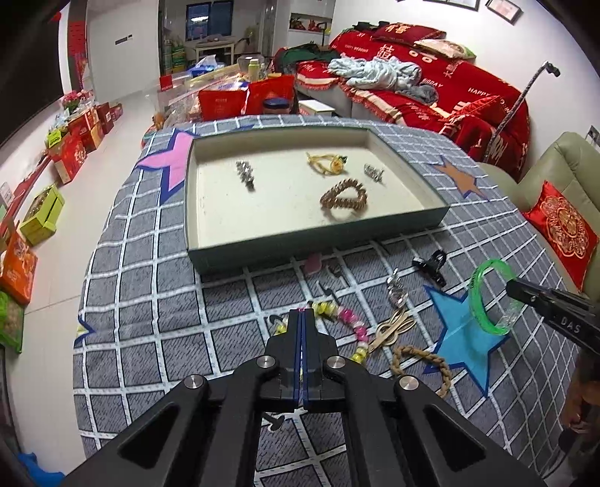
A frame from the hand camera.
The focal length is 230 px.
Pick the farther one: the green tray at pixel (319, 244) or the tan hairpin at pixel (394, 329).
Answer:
The green tray
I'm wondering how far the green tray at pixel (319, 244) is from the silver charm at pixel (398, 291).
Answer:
111 mm
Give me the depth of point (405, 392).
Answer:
62 mm
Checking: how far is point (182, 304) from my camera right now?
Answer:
222 mm
